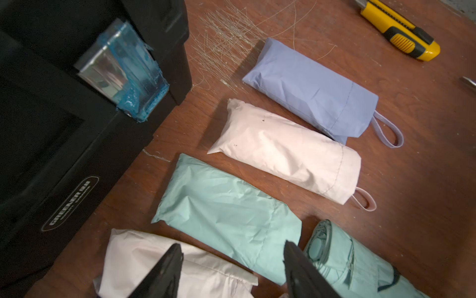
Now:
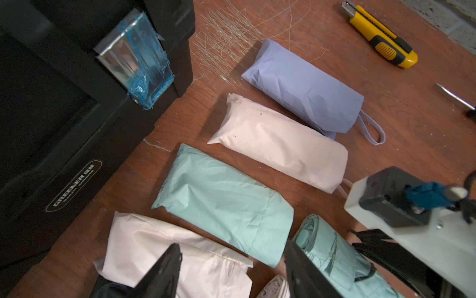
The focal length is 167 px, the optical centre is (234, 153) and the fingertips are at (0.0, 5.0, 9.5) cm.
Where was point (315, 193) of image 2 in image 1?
[326, 203]
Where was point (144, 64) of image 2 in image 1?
[132, 76]
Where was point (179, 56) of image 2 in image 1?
[174, 64]
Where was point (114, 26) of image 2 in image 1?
[94, 40]
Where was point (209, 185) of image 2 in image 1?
[209, 198]
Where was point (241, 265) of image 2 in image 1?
[245, 283]
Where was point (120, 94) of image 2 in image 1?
[108, 110]
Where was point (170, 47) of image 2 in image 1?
[162, 56]
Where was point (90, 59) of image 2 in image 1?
[70, 77]
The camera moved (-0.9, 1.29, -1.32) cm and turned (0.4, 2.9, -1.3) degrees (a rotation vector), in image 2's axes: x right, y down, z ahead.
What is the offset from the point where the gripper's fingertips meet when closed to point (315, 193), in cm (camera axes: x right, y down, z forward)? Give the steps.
Same point in image 1: (326, 203)
Lens distortion: small
Corrected for the turn = (326, 203) rotated by (-0.4, -2.9, 1.3) degrees = (314, 205)
Parallax in y = 205 − 193 = 12 px
Pixels from centre = 205 − 153 = 52 px
Depth = (focal length × move down − pixels from centre × move ahead) / parallax = (167 × 1.29 − 52 × (-1.32)) / 12 = (215.43 − (-68.64)) / 12 = 284.07 / 12 = 23.7 cm
Right of the camera ≈ 11.6 cm
Down from the camera ≈ 5.4 cm
From the fingertips = (right, down, depth) − fingertips = (11.6, 5.4, 23.7) − (0.0, 5.0, 9.5) = (11.6, 0.4, 14.2) cm
Between the fingers? no
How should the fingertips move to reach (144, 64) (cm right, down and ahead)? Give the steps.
Same point in image 1: (132, 76)
Lens distortion: small
Corrected for the turn = (132, 76) rotated by (-0.4, -2.9, 1.3) degrees = (122, 72)
Parallax in x = 122 − 144 = -22 px
Pixels from centre = 122 − 234 = -112 px
Depth = (focal length × move right − pixels from centre × move ahead) / parallax = (167 × (-0.9) − (-112) × (-1.32)) / (-22) = (-150.3 − 147.84) / (-22) = -298.14 / (-22) = 13.6 cm
Right of the camera ≈ -7.4 cm
Down from the camera ≈ -6.7 cm
From the fingertips = (right, down, depth) − fingertips = (-7.4, -6.7, 13.6) − (0.0, 5.0, 9.5) = (-7.4, -11.7, 4.1) cm
Between the fingers? no
